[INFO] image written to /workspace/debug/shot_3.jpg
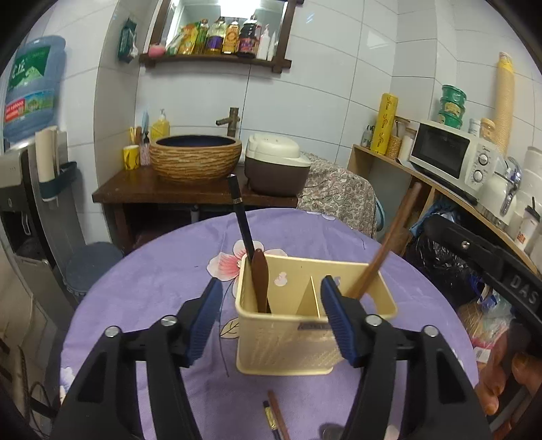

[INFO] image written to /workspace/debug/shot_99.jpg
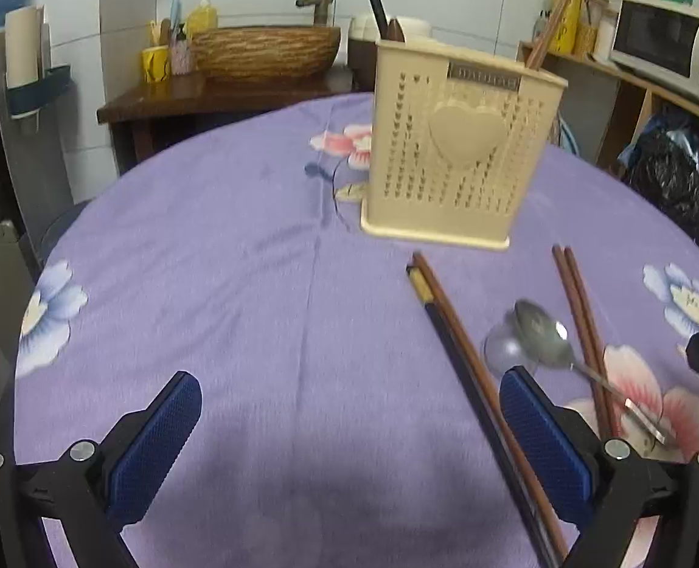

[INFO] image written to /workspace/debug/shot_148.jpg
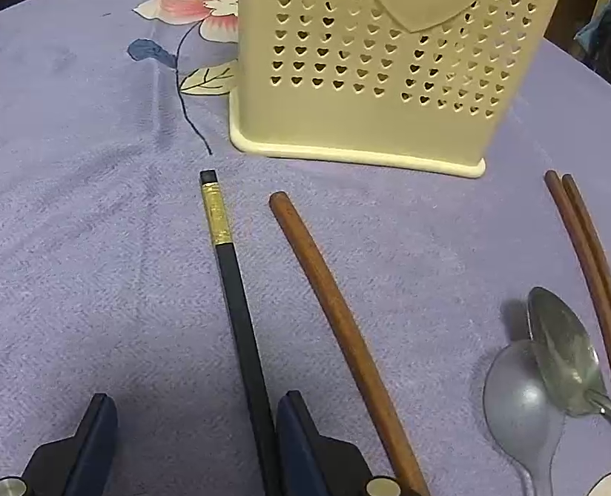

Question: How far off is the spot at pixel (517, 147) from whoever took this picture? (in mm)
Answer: 258

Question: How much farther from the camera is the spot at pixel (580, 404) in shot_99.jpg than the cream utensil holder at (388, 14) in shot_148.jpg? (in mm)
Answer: 33

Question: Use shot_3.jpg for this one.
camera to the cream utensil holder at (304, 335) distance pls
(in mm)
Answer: 155

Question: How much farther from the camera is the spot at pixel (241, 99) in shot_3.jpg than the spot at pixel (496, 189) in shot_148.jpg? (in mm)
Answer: 682

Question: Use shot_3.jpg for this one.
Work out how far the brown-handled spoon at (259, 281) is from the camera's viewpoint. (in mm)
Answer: 176

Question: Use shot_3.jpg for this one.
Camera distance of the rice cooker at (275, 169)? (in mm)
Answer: 643

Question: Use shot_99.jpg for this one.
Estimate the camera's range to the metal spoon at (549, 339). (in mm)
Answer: 214

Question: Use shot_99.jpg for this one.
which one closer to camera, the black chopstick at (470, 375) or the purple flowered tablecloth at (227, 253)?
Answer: black chopstick

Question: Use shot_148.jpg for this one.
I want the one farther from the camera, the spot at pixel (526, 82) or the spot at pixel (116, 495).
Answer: spot at pixel (526, 82)

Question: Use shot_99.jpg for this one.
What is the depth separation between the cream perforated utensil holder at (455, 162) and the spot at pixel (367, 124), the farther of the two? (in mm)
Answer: 267

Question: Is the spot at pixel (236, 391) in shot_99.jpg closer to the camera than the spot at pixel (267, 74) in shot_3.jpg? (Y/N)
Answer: Y.

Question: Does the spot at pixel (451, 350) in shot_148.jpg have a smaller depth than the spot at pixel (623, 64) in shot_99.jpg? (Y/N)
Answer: Y.

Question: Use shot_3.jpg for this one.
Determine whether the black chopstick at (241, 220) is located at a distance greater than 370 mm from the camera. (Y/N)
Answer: N.

